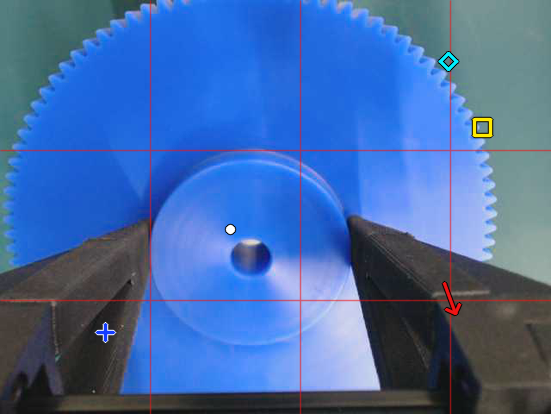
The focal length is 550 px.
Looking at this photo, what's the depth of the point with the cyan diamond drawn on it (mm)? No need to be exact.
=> 285 mm
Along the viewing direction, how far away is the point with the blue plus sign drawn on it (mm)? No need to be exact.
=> 134 mm
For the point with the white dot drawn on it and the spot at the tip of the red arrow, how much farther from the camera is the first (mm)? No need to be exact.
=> 51 mm
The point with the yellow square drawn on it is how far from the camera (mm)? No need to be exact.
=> 291 mm
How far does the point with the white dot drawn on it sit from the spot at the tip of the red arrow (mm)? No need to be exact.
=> 67 mm
